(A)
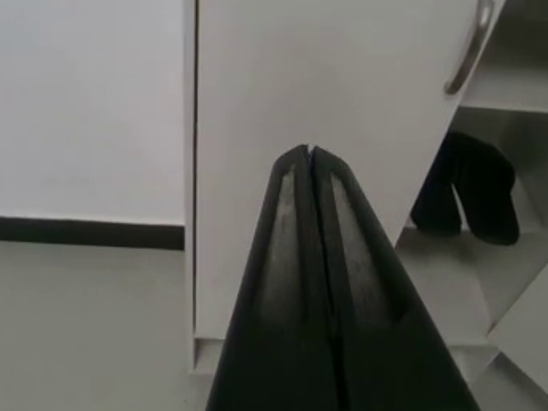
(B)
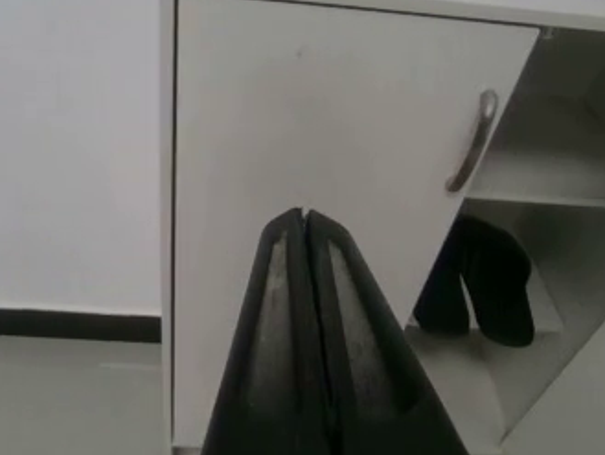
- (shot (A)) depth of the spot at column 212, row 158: 488mm
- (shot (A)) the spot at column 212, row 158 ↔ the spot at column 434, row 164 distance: 391mm
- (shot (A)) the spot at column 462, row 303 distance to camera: 876mm
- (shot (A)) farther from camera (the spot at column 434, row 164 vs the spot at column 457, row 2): the spot at column 434, row 164
